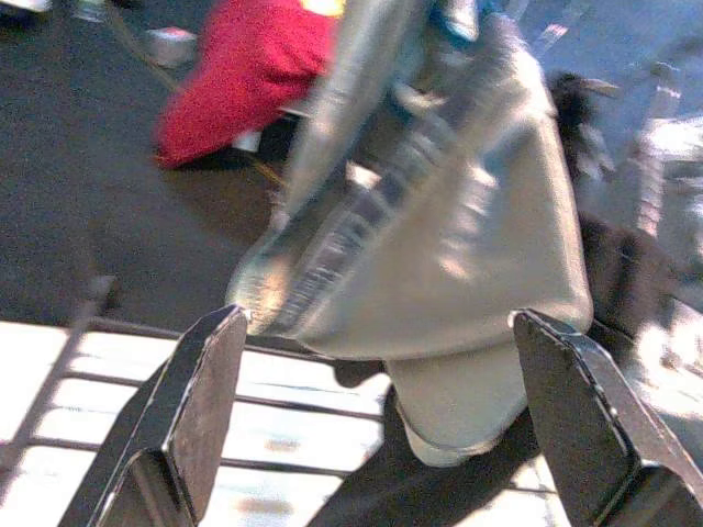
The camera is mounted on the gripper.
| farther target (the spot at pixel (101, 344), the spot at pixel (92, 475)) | the spot at pixel (101, 344) |
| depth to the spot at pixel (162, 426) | 0.068 meters |
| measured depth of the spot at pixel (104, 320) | 0.869 meters |
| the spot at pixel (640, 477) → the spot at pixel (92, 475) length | 0.078 meters |
